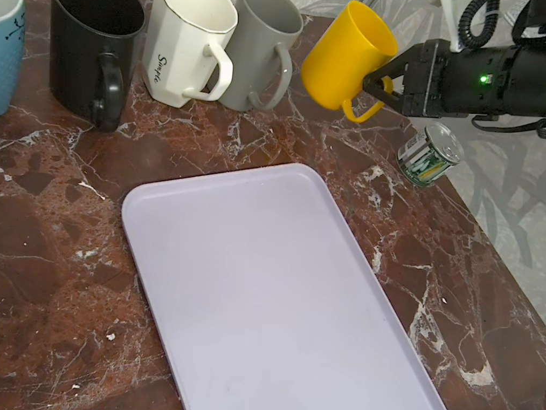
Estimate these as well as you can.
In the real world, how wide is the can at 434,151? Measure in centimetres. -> 9.5 cm
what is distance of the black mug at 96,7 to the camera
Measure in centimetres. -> 35.3 cm
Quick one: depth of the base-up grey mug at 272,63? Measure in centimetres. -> 42.5 cm
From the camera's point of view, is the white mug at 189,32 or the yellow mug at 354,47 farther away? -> the yellow mug
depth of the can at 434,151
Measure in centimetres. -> 54.3 cm
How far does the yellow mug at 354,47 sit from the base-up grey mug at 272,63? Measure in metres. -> 0.098 m
